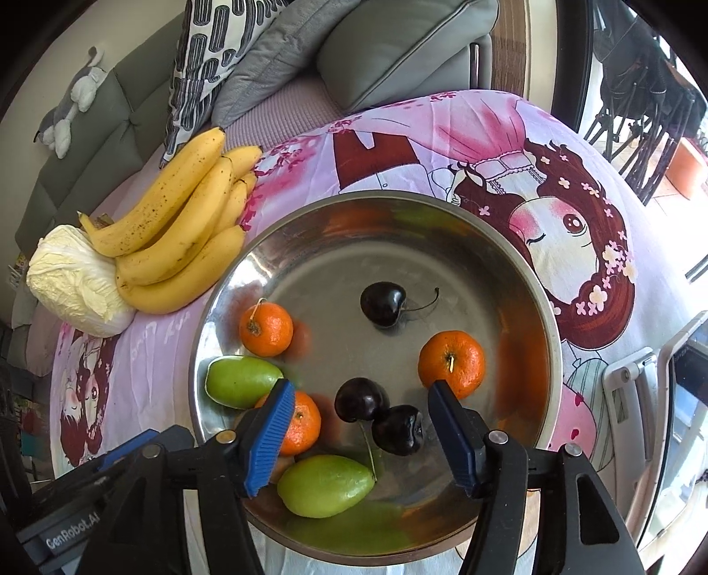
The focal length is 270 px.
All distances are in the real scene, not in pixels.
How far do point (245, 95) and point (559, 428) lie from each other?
22.82 inches

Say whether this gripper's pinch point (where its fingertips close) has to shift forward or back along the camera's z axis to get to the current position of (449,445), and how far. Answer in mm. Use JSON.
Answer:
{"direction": "back", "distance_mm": 47}

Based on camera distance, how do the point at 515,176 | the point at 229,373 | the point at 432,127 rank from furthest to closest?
the point at 432,127 > the point at 515,176 > the point at 229,373

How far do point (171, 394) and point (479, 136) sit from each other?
384mm

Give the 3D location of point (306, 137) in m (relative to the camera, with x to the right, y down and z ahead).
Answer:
(-0.067, -0.224, 0.292)

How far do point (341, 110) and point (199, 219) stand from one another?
0.262 m

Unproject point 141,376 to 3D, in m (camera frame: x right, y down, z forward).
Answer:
(-0.229, 0.067, 0.213)

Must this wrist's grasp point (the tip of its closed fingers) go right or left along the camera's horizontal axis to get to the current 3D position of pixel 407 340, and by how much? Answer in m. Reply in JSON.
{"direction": "right", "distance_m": 0.029}

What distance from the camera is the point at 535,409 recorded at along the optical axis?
0.108 meters

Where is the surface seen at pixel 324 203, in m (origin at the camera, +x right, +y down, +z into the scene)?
(-0.024, -0.076, 0.179)

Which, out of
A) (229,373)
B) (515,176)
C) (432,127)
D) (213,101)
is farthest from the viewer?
(213,101)

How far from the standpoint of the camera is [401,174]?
0.218 m

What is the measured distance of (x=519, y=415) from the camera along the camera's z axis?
117mm

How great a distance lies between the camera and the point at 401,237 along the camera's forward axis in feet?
0.586

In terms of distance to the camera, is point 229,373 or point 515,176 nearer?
point 229,373

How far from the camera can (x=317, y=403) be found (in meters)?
0.165

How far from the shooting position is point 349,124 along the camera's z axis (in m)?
0.276

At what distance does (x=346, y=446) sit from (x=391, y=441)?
0.037 m

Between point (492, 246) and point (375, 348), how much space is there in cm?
9.4

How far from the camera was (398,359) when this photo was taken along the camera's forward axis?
16.1 cm

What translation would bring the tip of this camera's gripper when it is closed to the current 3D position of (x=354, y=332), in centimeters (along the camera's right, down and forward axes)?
(-0.4, -2.3, 4.6)

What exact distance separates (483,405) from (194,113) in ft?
1.971

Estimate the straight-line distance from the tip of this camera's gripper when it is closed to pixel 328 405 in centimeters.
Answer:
4.5

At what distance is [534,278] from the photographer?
0.122 m

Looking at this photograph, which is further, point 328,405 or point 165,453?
point 328,405

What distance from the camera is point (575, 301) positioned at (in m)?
0.135
